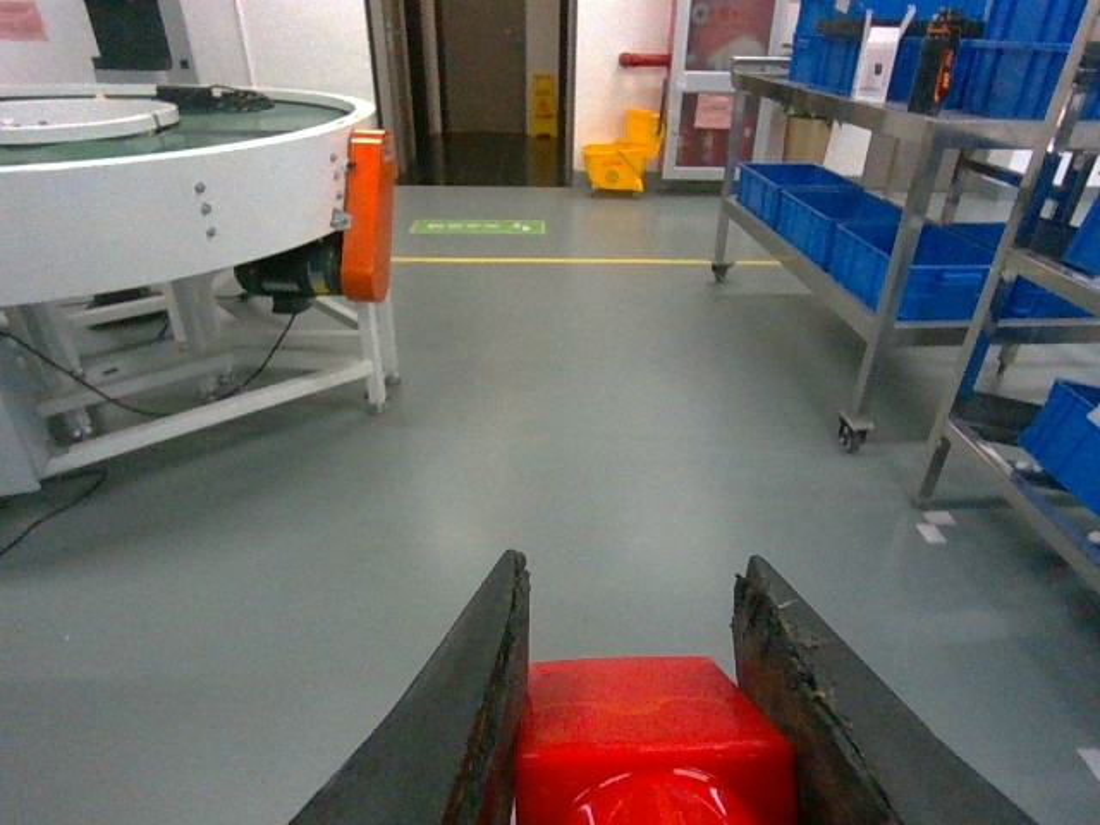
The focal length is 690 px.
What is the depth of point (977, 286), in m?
1.826
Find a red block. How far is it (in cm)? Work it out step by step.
Position in the image: (653, 739)
Opposite edges: (518, 740), (786, 740)
Size in the image = 786 − 518 = 268 px
Physical size ≈ 3.1 cm
Depth = focal length × physical size ÷ size in the image = 690 × 3.1 ÷ 268 = 8.0 cm
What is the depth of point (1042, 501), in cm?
139.8
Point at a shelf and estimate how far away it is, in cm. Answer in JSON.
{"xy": [898, 275], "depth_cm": 175.2}
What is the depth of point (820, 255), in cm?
224.9
